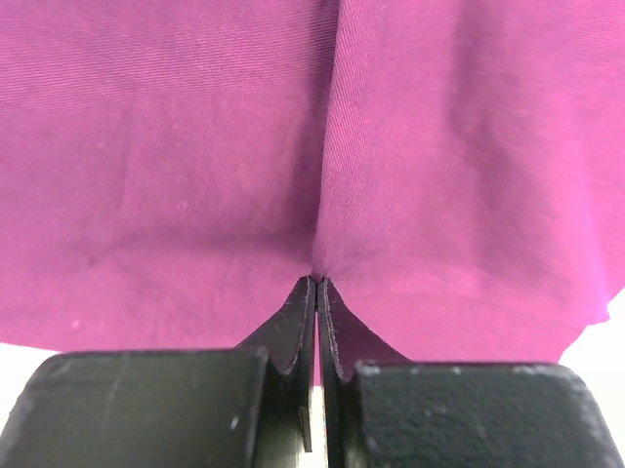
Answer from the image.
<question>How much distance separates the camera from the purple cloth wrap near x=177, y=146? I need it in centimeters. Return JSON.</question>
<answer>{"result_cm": 13.4}</answer>
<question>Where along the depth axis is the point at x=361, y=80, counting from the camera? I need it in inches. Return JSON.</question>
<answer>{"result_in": 5.0}</answer>
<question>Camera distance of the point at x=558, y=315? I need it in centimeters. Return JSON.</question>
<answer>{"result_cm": 20.4}</answer>
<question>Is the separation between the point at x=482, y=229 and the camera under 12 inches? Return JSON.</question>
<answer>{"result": true}</answer>
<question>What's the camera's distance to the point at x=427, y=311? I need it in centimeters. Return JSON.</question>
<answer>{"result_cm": 19.7}</answer>
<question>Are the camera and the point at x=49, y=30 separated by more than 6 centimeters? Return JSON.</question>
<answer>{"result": true}</answer>
